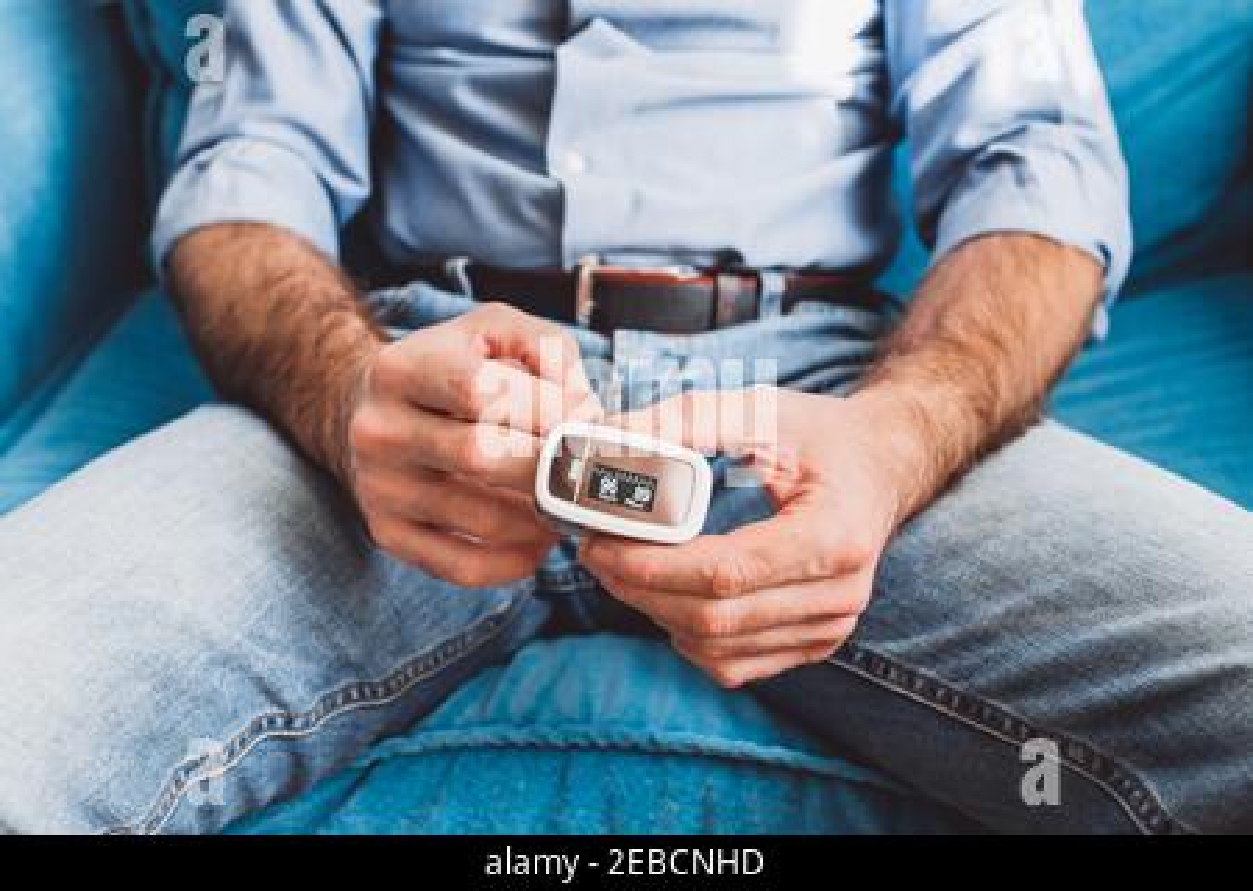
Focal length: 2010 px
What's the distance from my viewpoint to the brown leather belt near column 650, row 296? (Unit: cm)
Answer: That's 150cm.
